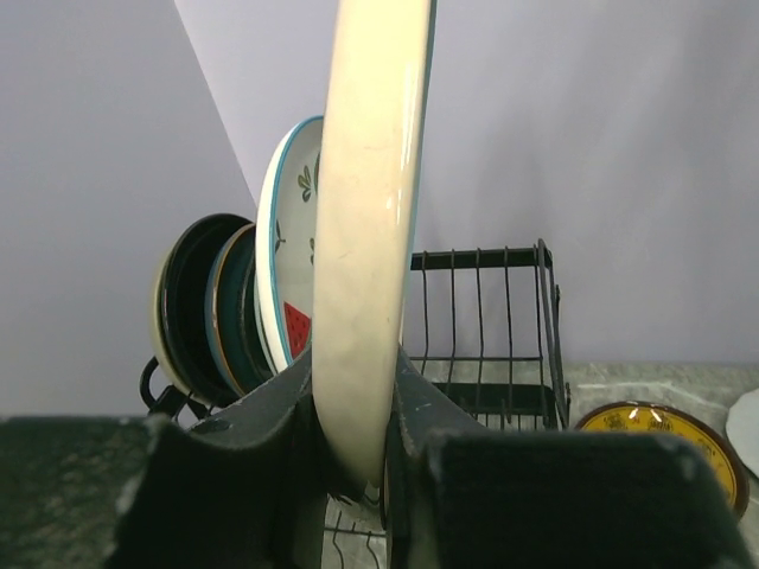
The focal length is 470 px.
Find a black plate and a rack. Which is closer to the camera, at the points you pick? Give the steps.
Black plate: pixel (193, 255), depth ≈ 30.7 cm
Rack: pixel (515, 390), depth ≈ 49.3 cm
Comparison: 30.7 < 49.3
Answer: black plate
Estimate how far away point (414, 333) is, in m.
0.668
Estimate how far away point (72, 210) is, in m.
0.373
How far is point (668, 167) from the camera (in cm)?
45.4
